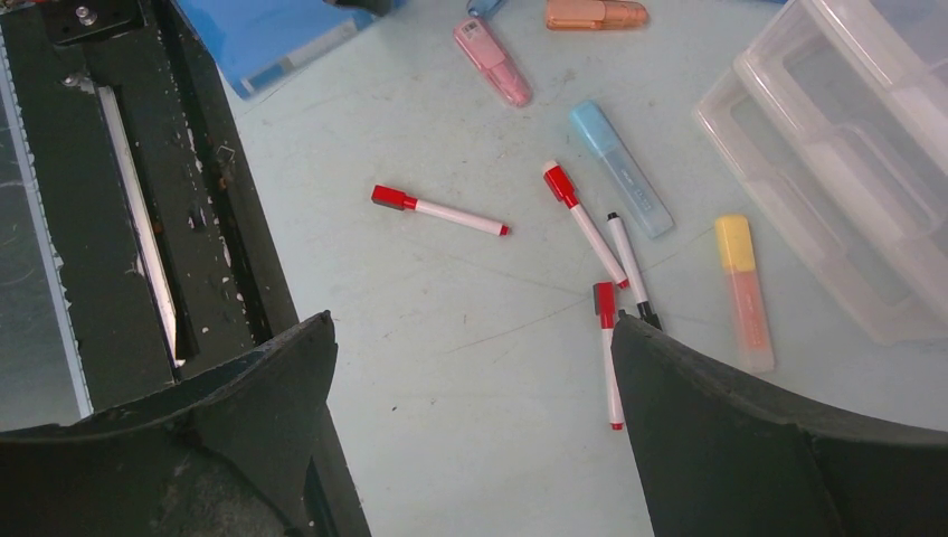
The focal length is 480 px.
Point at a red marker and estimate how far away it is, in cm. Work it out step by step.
Position in the image: (392, 198)
Endpoints: (372, 193), (508, 230)
Span in the image = √((508 − 372)² + (230 − 193)²) = 141 px
Actual span ≈ 10.6 cm
Distance = focal length × actual span ÷ span in the image = 480 × 10.6 ÷ 141 = 36.1 cm
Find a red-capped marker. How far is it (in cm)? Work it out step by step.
Position in the image: (558, 179)
Endpoints: (548, 164), (622, 287)
Span in the image = √((622 − 548)² + (287 − 164)²) = 144 px
Actual span ≈ 10.9 cm
Distance = focal length × actual span ÷ span in the image = 480 × 10.9 ÷ 144 = 36.3 cm
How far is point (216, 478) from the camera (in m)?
0.080
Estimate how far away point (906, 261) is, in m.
0.296
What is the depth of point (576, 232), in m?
0.372
